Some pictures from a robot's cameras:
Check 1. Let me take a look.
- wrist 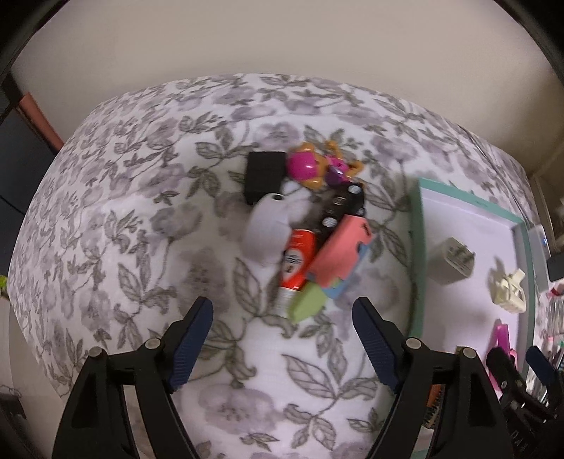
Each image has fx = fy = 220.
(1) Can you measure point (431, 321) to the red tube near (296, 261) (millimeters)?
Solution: 151 mm
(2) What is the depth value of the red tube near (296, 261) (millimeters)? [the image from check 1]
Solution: 182 mm
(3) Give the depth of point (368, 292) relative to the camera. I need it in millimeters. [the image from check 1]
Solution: 187 mm
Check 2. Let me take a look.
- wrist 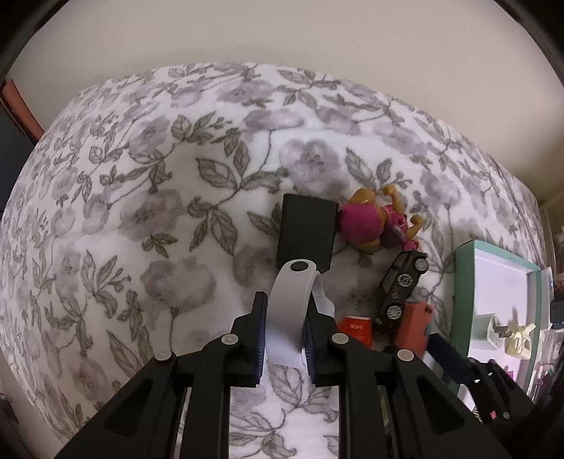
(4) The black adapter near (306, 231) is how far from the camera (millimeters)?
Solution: 151 mm
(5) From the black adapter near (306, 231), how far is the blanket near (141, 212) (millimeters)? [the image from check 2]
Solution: 159 mm
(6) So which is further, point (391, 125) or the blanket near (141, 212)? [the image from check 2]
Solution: point (391, 125)
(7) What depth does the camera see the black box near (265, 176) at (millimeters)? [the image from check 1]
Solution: 207 mm
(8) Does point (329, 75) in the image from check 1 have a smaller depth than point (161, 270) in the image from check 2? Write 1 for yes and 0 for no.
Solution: 0
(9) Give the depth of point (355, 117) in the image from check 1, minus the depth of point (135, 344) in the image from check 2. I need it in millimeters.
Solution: 129 mm
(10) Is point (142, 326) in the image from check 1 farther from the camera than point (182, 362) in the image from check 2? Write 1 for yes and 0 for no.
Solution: 1
